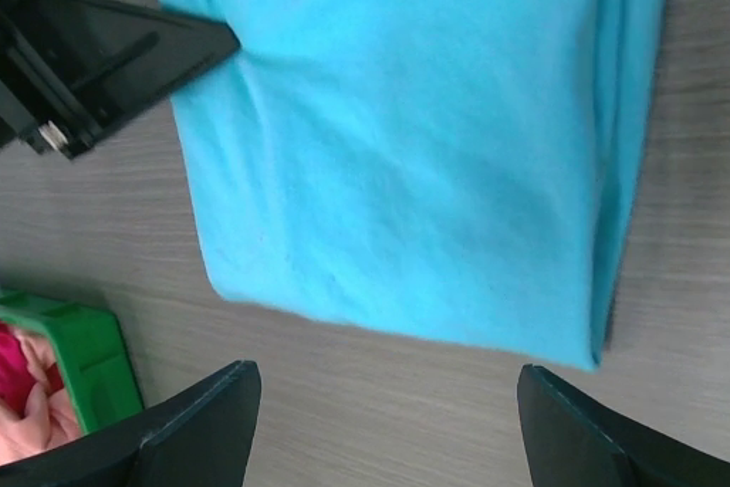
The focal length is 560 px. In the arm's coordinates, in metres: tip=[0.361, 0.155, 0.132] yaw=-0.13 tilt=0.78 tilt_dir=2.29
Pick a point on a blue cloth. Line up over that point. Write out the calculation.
Blue cloth: at (413, 151)
Spot straight below the gripper: (532, 277)
Offset right in the picture ≈ -0.056 m
Offset up in the picture ≈ 0.045 m
Picture right, in the arm's axes = (cos(yaw), sin(yaw)) = (cos(-0.13), sin(-0.13)) = (0.992, -0.130)
Picture up, in the arm's axes = (-sin(yaw), cos(yaw)) = (0.130, 0.992)
Move = offset right × picture right + offset up × picture up = -0.056 × (0.992, -0.130) + 0.045 × (0.130, 0.992) = (-0.050, 0.052) m
Target = tip + move = (0.361, 0.155) + (-0.050, 0.052) = (0.311, 0.207) m
Distance to move = √((-0.050)² + 0.052²) = 0.072 m
Lined up before the move (within 0.02 m)? 0.072 ≥ 0.02, so no
